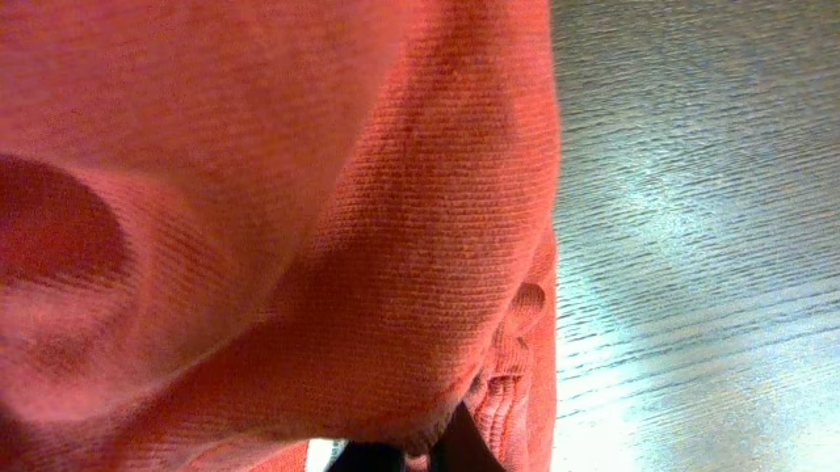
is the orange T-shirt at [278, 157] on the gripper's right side nope
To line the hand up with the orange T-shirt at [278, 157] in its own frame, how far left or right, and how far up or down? Move the gripper 2.8 centimetres to the left and 4.8 centimetres up.
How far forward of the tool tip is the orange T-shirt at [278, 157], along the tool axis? Estimated 1.5 centimetres.
